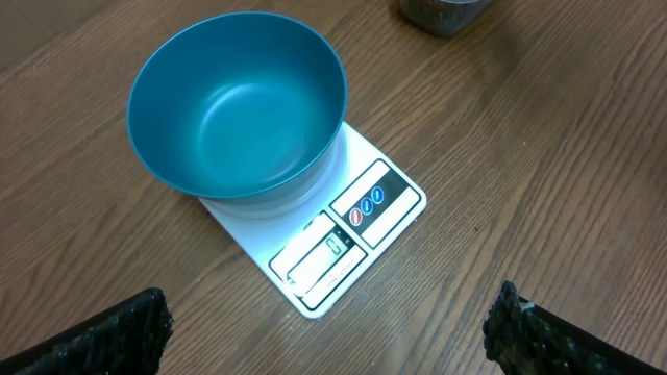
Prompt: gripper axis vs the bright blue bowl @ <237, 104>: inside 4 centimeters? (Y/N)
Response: N

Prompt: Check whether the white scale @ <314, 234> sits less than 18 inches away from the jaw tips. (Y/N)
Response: Y

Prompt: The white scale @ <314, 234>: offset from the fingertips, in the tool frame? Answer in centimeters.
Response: 1.8 centimeters to the left, 9.4 centimeters down, 17.7 centimeters forward

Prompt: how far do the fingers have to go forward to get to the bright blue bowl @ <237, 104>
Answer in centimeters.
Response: About 25.6 centimeters

